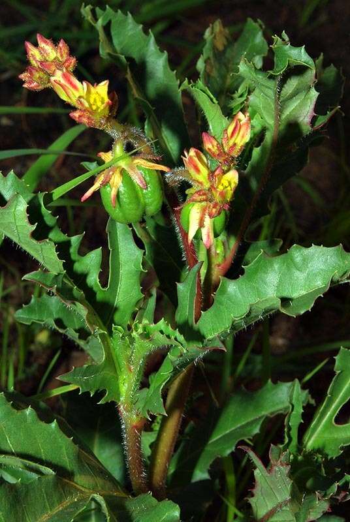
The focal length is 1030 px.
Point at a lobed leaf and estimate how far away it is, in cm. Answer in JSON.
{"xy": [145, 77], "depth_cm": 24.1}
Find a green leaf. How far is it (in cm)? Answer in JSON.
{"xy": [273, 129], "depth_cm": 21.4}
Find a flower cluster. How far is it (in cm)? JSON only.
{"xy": [215, 180], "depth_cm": 19.2}
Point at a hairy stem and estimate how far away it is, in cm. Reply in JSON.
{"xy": [175, 385], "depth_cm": 22.4}
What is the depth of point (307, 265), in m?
0.196
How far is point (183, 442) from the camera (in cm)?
25.1
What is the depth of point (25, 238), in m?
0.198
